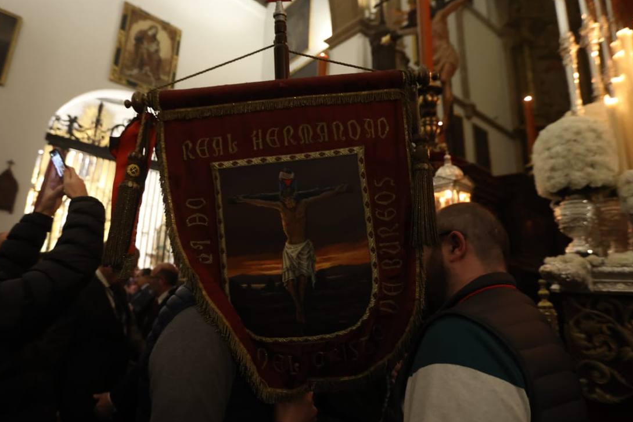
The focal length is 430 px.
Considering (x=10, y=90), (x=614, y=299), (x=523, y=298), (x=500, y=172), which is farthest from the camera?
(x=500, y=172)

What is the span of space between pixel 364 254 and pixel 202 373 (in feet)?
1.57

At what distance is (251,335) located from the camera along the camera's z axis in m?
1.07

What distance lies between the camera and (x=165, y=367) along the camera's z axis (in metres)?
0.92

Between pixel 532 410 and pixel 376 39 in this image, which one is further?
pixel 376 39

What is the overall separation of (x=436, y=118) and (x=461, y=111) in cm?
456

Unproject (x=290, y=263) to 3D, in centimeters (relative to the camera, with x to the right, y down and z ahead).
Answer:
(-7, 13, 108)

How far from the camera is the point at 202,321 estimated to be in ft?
3.39

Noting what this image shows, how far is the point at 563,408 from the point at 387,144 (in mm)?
720

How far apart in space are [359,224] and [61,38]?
6287mm

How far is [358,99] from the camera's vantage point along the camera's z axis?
3.68 ft

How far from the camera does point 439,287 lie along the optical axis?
1334 millimetres

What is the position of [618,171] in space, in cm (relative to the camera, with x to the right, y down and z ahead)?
(136, -18, 201)

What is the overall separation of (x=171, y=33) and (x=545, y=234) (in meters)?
6.23

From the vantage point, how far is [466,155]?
692cm

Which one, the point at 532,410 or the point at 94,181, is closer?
the point at 532,410

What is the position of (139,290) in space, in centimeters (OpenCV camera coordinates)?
(-167, 75, 400)

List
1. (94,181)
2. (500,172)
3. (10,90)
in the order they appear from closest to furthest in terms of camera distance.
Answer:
(10,90)
(94,181)
(500,172)

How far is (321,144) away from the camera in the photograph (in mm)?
1105

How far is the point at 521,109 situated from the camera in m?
8.78

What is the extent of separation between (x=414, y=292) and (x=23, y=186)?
18.3 feet

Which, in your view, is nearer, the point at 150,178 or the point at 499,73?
the point at 150,178

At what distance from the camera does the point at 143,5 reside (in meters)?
6.60
